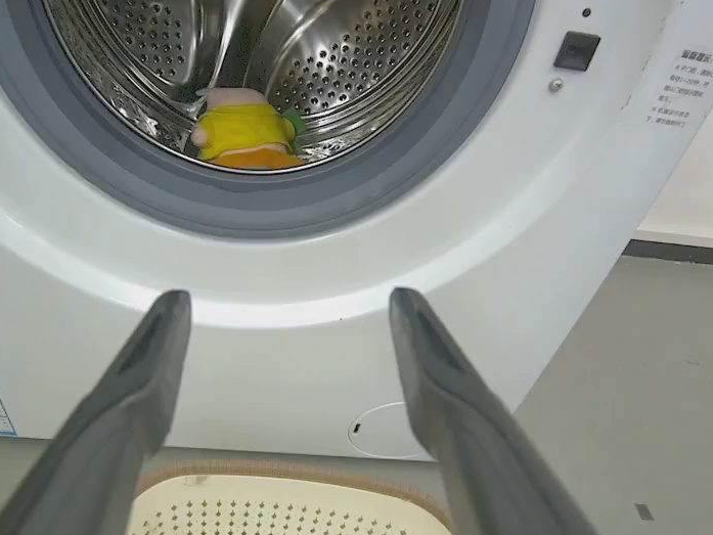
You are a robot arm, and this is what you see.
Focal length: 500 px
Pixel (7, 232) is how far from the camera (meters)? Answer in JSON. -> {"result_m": 0.351}
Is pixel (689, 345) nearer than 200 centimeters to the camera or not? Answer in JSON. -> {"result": true}
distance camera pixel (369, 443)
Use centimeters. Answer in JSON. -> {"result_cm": 55.7}
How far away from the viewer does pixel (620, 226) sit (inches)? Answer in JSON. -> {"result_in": 15.5}
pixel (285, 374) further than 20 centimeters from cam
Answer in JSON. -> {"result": true}
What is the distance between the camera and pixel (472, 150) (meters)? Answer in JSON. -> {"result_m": 0.367}
